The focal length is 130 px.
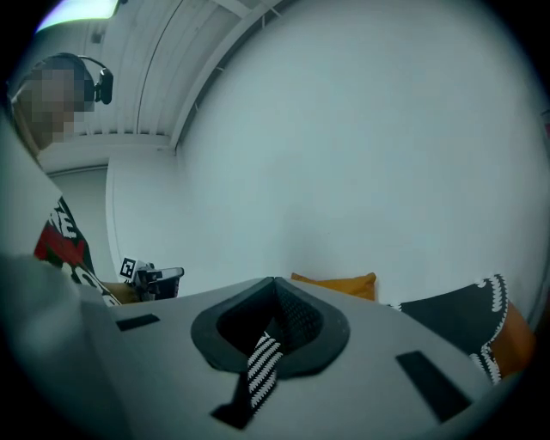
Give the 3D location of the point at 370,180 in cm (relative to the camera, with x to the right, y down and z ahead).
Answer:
(32.0, -12.5, 37.6)

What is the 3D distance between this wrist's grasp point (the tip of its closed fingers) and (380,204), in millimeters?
452

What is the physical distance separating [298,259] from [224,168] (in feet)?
2.509

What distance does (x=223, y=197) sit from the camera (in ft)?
2.927

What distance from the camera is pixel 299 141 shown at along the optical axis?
1.679 ft

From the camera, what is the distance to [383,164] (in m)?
0.339

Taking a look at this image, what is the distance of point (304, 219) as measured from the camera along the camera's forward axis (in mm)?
557

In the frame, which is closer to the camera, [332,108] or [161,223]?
[332,108]

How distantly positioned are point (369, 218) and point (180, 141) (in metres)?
2.179

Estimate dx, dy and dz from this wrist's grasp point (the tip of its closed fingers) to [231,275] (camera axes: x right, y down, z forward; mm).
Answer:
(-362, 425, 882)

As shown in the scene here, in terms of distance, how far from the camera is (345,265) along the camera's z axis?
466mm

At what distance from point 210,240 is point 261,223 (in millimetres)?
680

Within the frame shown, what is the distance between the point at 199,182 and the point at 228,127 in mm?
600

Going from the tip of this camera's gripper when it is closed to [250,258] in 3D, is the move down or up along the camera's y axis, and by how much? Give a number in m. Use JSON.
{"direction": "down", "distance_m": 0.210}

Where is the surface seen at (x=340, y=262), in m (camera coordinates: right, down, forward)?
(0.259, 0.182, 0.478)

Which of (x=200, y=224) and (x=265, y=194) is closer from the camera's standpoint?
(x=265, y=194)

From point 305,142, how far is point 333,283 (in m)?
0.596

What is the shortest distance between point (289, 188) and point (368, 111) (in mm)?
443

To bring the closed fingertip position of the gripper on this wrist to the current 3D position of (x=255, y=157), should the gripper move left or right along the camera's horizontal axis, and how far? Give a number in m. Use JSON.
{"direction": "left", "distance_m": 0.107}

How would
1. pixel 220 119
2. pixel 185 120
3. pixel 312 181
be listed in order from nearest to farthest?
pixel 312 181 < pixel 220 119 < pixel 185 120

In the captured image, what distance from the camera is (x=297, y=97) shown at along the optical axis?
46.8 centimetres

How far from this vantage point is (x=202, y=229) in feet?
3.924

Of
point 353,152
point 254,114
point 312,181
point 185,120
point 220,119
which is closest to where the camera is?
point 353,152

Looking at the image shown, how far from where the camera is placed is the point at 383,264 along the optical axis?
37.5cm

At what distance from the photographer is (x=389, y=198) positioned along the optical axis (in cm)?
34.5

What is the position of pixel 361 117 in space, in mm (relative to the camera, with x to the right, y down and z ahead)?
(302, -357, 344)

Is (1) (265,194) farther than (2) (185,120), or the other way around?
(2) (185,120)
